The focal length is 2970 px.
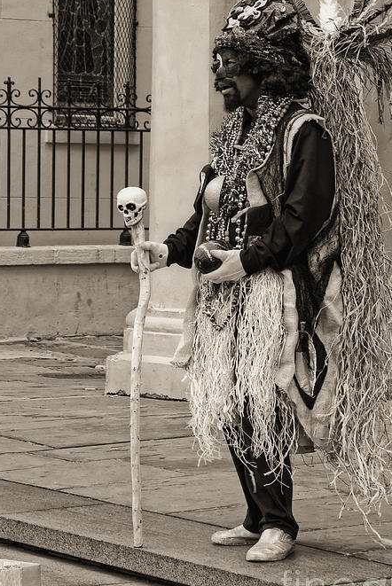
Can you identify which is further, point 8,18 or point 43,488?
point 8,18

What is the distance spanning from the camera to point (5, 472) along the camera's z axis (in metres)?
13.9

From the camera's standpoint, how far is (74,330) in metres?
27.7

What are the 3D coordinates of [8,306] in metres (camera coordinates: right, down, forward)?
(-1.71, 0.12, 27.06)

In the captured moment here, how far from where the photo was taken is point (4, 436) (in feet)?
53.0

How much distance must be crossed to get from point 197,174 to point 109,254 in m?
8.44

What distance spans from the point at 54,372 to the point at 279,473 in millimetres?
12677

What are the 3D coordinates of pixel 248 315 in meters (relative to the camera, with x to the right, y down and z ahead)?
(0.18, 0.08, 10.31)

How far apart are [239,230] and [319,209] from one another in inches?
15.7

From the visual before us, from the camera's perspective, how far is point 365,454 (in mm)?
10354

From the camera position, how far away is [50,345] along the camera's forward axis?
26.9 metres

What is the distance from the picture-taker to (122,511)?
11.9 m

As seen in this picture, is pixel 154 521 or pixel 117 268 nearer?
pixel 154 521

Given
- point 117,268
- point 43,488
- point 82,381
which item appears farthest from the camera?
point 117,268

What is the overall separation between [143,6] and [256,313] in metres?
20.8

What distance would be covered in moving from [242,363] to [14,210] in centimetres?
1907

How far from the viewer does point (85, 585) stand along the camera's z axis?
10.5 m

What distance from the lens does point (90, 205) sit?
2971 cm

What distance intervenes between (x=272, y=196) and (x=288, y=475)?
1.00 meters

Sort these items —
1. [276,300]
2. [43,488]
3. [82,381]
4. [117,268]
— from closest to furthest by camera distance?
[276,300]
[43,488]
[82,381]
[117,268]

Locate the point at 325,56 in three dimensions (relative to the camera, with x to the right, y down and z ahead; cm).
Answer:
(46, -85, 1060)

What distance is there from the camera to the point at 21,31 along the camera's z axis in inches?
1161

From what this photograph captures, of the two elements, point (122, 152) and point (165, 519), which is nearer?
point (165, 519)
